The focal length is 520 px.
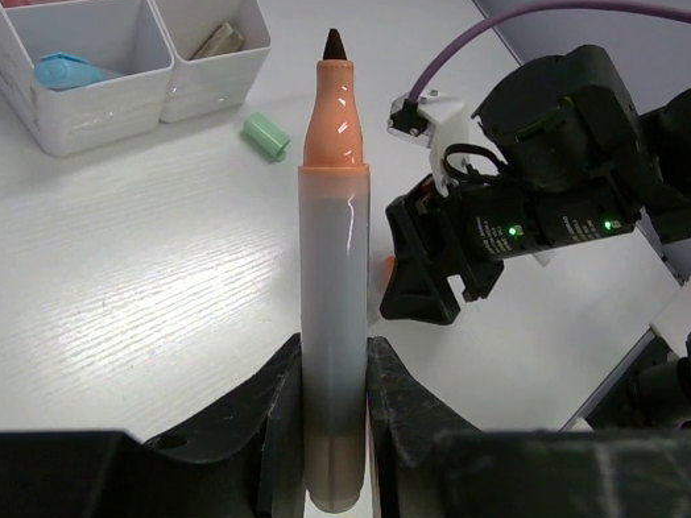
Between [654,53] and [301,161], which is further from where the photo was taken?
[654,53]

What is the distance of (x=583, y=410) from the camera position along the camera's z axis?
0.509 metres

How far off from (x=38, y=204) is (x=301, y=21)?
0.354 meters

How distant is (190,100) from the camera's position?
43.2 cm

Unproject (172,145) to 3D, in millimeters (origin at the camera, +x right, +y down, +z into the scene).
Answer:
(-143, -93, 434)

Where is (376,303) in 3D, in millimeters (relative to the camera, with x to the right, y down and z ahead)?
(28, 40, 454)

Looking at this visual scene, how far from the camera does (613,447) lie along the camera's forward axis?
33 mm

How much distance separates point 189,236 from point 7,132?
0.143 metres

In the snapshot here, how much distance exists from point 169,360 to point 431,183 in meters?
0.220

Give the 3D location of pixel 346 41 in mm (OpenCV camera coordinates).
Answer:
(1, -249, 604)

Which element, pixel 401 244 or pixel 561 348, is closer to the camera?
pixel 401 244

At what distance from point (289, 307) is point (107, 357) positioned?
13.8 centimetres

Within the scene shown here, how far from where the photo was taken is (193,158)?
0.438 meters

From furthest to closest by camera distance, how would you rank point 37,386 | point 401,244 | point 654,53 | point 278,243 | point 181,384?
1. point 654,53
2. point 278,243
3. point 401,244
4. point 181,384
5. point 37,386

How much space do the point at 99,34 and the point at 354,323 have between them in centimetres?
36.4

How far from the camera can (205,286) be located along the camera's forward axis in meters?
0.390

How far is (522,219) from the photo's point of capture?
1.097 feet

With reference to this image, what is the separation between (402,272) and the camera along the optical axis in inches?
15.62

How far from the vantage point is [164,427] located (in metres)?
0.332

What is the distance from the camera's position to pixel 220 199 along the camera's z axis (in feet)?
1.416

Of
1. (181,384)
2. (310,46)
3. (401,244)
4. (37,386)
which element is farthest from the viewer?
(310,46)

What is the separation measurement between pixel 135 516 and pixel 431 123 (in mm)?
344
